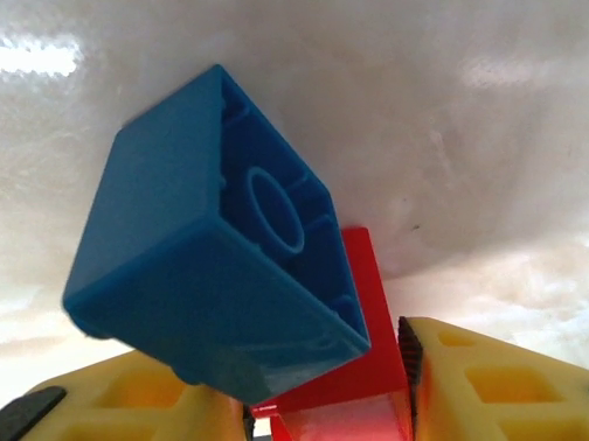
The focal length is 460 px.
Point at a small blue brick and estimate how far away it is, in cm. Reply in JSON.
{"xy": [212, 266], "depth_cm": 4.3}
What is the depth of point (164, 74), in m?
0.064
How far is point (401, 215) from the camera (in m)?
0.090
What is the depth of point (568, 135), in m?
0.085
